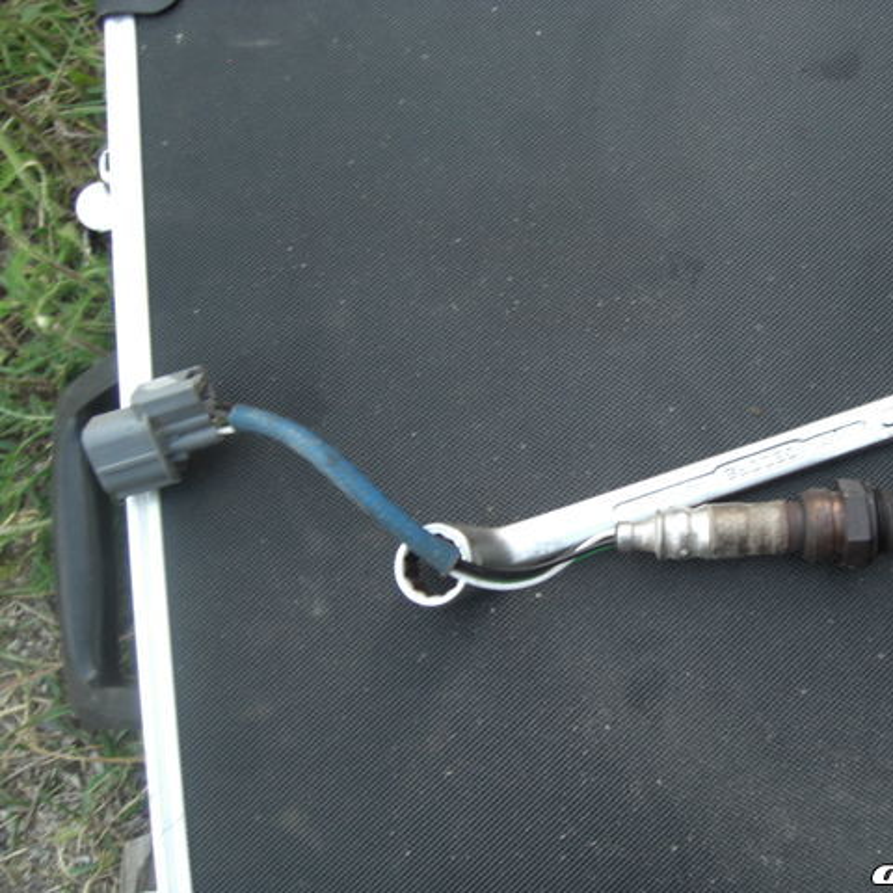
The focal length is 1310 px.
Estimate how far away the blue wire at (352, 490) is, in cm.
37.6
